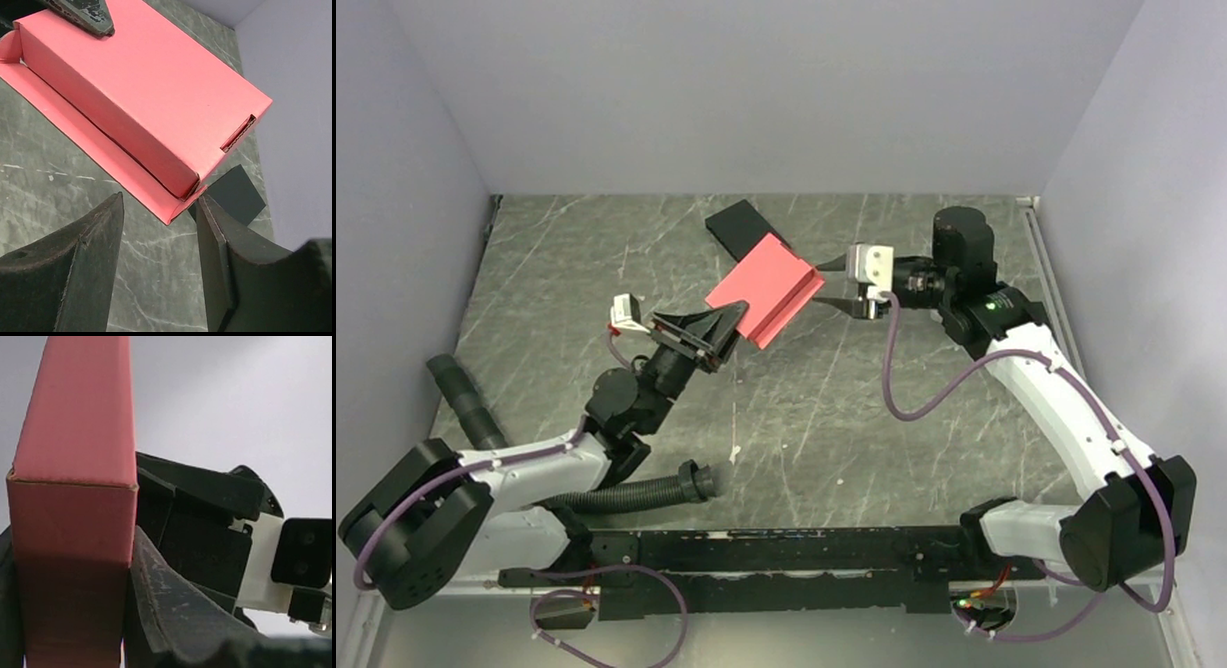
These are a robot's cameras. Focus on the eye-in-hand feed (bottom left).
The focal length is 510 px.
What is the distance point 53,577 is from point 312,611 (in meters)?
0.226

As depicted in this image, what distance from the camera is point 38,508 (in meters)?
0.101

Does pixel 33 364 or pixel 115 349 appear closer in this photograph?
pixel 115 349

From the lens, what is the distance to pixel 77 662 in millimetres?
133

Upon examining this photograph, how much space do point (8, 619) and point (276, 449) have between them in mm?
839

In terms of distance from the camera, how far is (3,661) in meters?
0.090

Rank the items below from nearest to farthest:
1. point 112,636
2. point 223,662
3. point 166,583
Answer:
point 223,662
point 166,583
point 112,636

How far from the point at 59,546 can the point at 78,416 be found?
30mm

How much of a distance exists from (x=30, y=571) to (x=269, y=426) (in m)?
0.823

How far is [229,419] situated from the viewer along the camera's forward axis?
87.4 centimetres

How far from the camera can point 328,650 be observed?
3.6 cm

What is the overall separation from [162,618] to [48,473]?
0.037m

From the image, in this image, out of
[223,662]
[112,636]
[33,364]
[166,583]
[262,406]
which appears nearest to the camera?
[223,662]

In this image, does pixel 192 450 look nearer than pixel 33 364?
No

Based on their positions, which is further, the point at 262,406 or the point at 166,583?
the point at 262,406

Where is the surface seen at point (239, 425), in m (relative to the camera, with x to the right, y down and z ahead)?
(0.119, -0.130, 0.878)

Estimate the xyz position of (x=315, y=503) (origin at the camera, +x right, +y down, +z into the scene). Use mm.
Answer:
(252, 1, 916)

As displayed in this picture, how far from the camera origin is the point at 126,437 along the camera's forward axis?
11.0cm

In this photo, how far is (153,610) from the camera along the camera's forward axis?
8.6 cm

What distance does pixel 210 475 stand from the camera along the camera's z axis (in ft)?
0.988

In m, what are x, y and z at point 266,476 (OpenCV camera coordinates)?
(0.165, -0.044, 0.891)

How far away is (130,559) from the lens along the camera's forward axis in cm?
10.8

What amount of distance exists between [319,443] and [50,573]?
0.870m
